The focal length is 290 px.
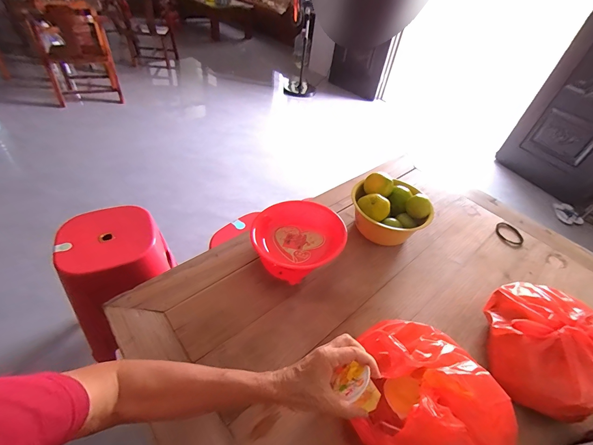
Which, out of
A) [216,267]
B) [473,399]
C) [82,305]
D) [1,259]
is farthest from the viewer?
[1,259]

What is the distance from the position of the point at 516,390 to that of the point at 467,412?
0.11m

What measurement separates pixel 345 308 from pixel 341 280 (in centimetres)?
6.2

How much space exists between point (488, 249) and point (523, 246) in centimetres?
10.6

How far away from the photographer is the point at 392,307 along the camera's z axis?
0.57 m

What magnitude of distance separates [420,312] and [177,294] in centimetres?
47.2

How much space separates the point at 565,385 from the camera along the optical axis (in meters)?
0.41

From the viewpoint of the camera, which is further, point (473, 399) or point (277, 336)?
point (277, 336)

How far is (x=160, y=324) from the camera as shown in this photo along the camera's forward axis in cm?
51.2

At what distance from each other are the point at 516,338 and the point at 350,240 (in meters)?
0.34

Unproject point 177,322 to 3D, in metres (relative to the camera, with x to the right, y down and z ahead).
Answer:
(-0.212, 0.179, 0.515)

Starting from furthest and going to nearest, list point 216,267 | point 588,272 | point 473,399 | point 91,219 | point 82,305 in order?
1. point 91,219
2. point 82,305
3. point 588,272
4. point 216,267
5. point 473,399

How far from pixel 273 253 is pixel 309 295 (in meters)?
0.11

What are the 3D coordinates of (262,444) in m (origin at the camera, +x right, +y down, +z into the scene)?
(-0.048, 0.310, 0.403)

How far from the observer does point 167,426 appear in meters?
0.40

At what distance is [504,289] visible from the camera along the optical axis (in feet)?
1.76

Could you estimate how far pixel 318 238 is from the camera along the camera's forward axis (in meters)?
0.62

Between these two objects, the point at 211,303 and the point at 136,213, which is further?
the point at 136,213

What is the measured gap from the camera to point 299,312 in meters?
0.55

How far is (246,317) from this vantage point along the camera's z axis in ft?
1.76

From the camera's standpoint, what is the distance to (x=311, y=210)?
0.65m

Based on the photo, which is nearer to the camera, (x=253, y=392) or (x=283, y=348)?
(x=253, y=392)

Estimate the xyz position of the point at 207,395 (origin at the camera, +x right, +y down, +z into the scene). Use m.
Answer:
(-0.104, 0.201, 0.336)
